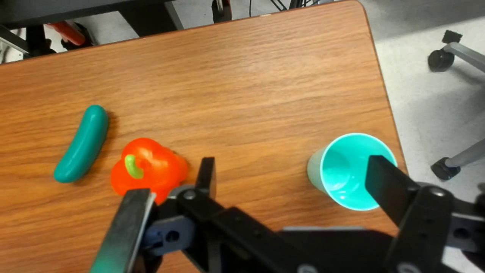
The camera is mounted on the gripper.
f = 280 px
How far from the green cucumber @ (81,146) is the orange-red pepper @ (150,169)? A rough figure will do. Approximately 8 cm.
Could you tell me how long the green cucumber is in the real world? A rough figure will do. Approximately 7 cm.
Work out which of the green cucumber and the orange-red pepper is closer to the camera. The orange-red pepper.
